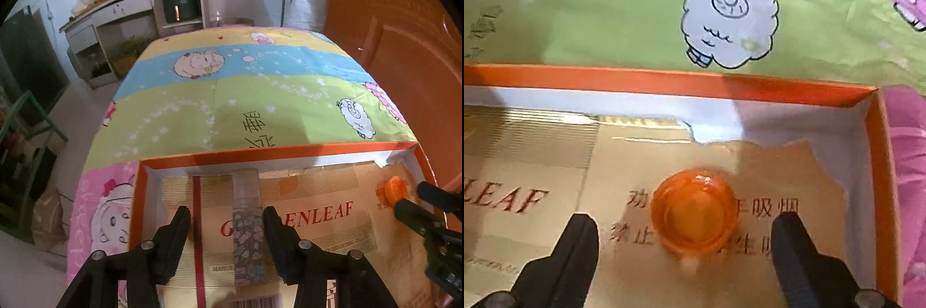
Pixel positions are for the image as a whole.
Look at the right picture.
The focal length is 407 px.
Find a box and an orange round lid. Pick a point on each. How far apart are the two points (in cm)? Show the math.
Box: at (599, 76), depth ≈ 15.2 cm
Orange round lid: at (697, 213), depth ≈ 14.1 cm
Offset in the image plane ≈ 6.2 cm
Depth offset = 15.2 - 14.1 = 1.1 cm
Straight-line distance = √(offset in the image plane² + depth offset²) = √(6.2² + 1.1²) = 6.3 cm
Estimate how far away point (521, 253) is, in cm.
14.4
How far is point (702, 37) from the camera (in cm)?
19.9
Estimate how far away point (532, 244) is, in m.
0.146
